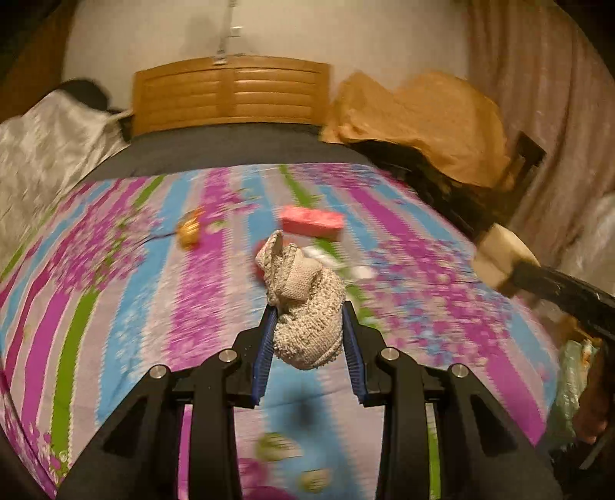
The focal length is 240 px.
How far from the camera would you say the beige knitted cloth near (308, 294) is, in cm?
I'd say 11.1 cm.
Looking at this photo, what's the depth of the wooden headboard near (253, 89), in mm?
It's 1355 mm away.
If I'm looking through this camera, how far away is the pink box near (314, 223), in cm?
48.6 cm, roughly.
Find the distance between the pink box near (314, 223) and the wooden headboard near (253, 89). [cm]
The distance is about 147.5 cm.
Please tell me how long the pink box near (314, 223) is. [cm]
Looks like 13.5 cm.
